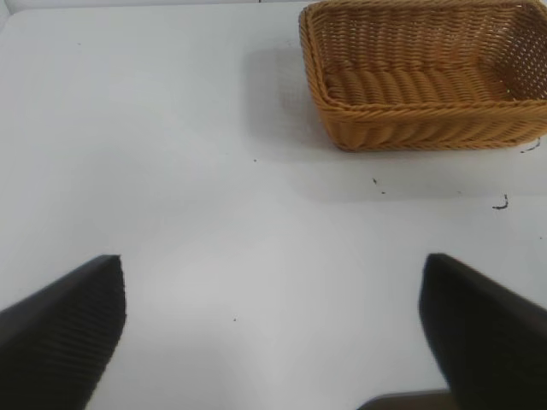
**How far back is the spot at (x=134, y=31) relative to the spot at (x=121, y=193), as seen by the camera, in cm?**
about 17.6 cm

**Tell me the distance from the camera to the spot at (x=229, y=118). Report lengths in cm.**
about 52.0 cm

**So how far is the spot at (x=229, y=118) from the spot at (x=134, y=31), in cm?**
about 22.5 cm

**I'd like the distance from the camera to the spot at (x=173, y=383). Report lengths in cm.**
about 33.4 cm

